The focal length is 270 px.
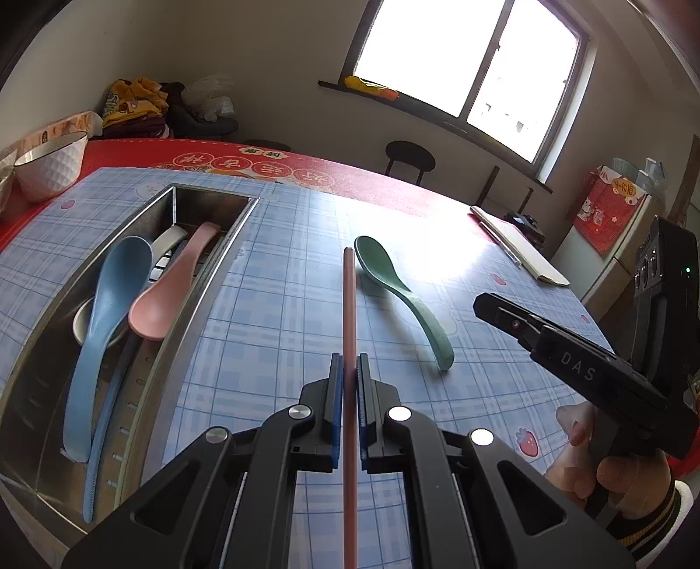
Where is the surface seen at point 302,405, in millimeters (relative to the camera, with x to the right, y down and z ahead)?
(-14, 37, 81)

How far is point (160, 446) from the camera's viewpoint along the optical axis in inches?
3.31

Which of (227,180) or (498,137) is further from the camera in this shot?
(498,137)

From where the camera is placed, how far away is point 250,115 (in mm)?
960

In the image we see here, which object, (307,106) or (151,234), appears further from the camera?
(307,106)

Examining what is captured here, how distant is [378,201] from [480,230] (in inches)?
9.47

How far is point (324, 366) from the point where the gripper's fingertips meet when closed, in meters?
0.039

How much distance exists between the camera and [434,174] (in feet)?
4.122

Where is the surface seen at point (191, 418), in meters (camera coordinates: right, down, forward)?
(-0.081, 0.066, 0.112)

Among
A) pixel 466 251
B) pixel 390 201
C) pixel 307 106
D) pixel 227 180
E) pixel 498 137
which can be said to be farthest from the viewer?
pixel 498 137

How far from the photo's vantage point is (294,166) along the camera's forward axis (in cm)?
44.1

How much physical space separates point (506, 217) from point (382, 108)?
0.839 metres

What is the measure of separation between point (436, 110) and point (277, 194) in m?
1.263

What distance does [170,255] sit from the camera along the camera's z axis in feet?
0.617

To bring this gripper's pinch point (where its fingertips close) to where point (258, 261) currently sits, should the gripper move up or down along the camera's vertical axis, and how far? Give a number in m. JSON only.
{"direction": "up", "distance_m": 0.060}

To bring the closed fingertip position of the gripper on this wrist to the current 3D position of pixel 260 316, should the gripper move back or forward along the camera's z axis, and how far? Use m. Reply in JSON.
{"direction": "forward", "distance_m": 0.048}

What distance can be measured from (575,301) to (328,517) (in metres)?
0.600

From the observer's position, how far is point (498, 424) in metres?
0.163

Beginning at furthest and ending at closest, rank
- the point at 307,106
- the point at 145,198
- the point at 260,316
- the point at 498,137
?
1. the point at 498,137
2. the point at 307,106
3. the point at 145,198
4. the point at 260,316

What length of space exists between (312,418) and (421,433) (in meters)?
0.033

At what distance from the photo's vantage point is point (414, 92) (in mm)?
1080

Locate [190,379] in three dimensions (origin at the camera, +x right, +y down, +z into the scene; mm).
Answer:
(-89, 50, 127)

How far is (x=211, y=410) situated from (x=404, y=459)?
0.344 ft

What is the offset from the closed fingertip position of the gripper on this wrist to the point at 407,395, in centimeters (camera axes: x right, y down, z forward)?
(4.0, 3.4, 3.5)

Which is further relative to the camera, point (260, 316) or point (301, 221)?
point (301, 221)

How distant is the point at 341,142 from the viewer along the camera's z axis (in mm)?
1110

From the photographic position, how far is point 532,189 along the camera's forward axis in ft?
4.323
